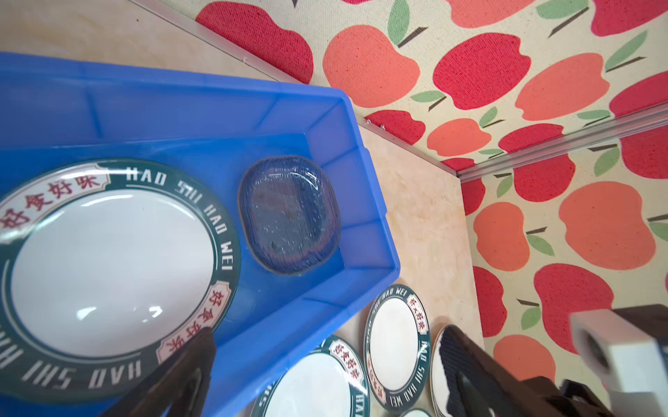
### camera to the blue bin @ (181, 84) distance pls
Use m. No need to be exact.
The camera is 0.18 m from the blue bin @ (181, 84).

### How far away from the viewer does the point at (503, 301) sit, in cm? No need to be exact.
Close to 66 cm.

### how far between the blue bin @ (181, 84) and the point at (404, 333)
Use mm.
Estimated: 466 mm.

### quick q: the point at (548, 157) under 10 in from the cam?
no

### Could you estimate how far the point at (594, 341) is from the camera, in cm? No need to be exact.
Roughly 14 cm from the viewpoint.

